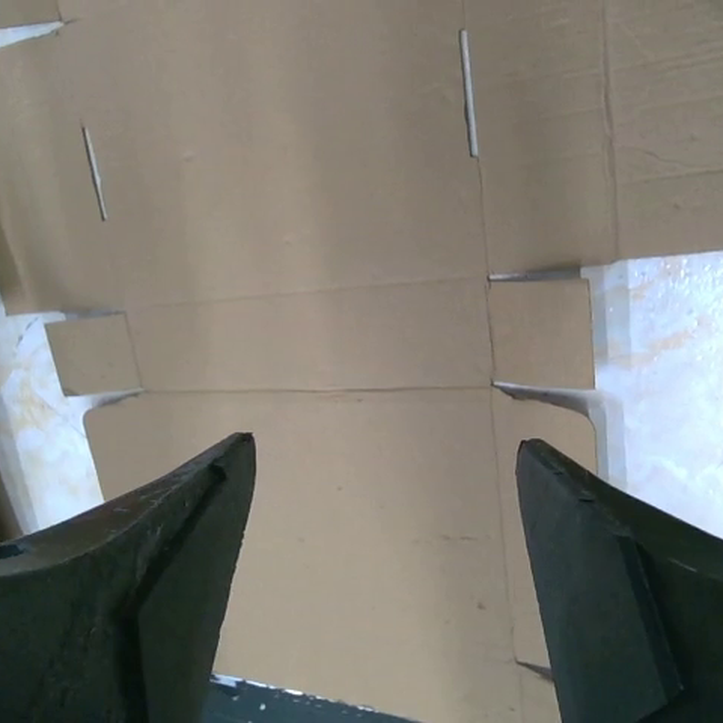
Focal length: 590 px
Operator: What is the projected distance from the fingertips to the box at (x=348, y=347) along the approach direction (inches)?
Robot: Something like 6.1 in.
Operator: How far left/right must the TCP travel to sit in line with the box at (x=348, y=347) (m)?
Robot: 0.022 m left.
